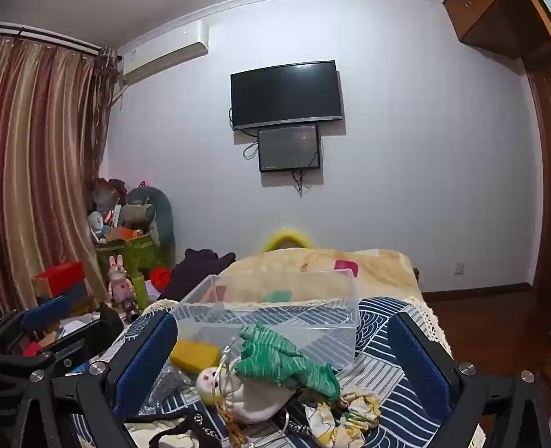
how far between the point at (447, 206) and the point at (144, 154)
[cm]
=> About 236 cm.
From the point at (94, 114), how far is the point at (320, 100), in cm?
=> About 188 cm.
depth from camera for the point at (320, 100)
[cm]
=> About 146 cm.
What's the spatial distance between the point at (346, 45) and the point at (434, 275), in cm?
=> About 177 cm.
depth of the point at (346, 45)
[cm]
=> About 140 cm.
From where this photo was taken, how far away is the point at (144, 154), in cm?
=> About 186 cm.
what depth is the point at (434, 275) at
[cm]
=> About 154 cm.
